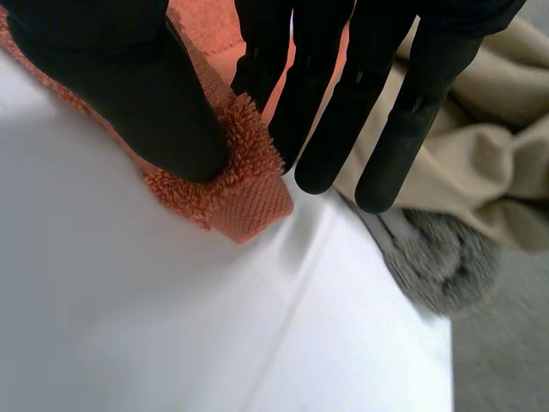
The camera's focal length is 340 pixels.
Along the camera's viewing axis, point <499, 396> is 85.4 centimetres out.
The distance of point <509, 373> from point <501, 323> is about 16.8 centimetres.
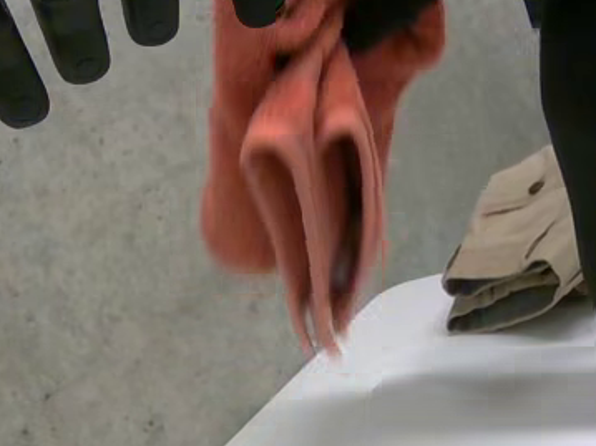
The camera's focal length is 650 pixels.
Along the camera's viewing axis, point <193, 138> is 82.8 centimetres out.
The distance of point <150, 65> from point <193, 138> is about 10.2 centimetres.
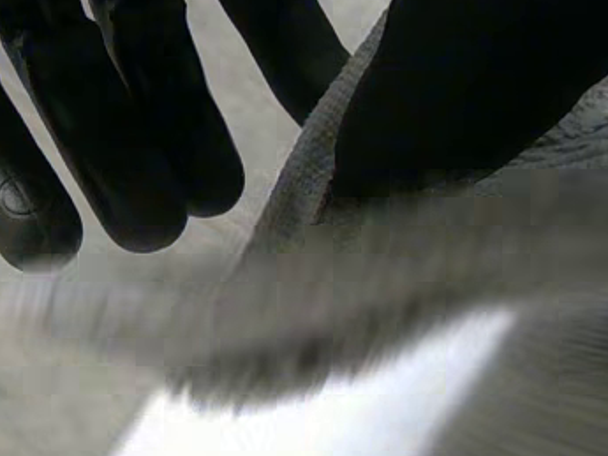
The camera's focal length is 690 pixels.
Along the camera's viewing axis, point <6, 268> is 49.4 centimetres out.
The distance of point <85, 441> from point <240, 71> is about 32.8 centimetres.
